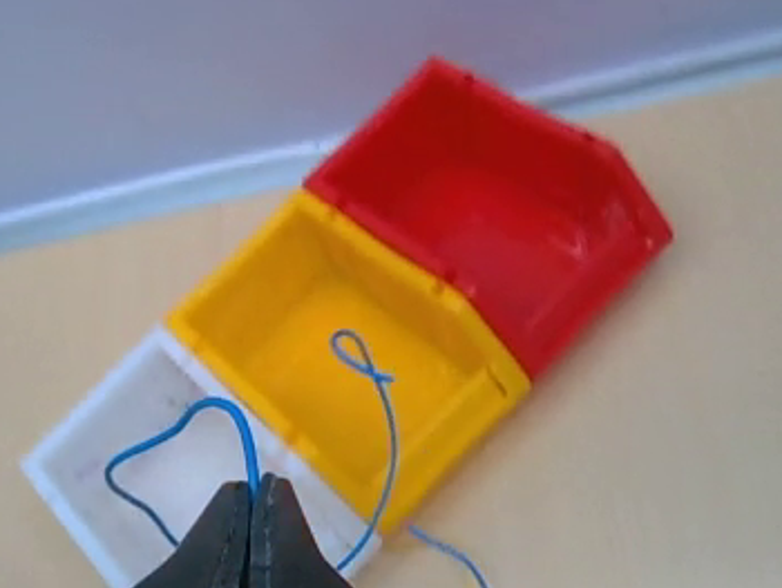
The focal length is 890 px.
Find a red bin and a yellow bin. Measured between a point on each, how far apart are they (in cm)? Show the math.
Red bin: at (485, 215), depth: about 56.1 cm
Yellow bin: at (329, 305), depth: about 57.4 cm
Offset in the image plane: about 11.4 cm
Depth offset = 57.4 - 56.1 = 1.3 cm
Total distance = sqrt(offset in the image plane^2 + depth offset^2) = sqrt(11.4^2 + 1.3^2) = 11.5 cm
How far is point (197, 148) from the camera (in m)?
0.678
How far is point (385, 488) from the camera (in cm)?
47.0
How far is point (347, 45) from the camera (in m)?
0.589
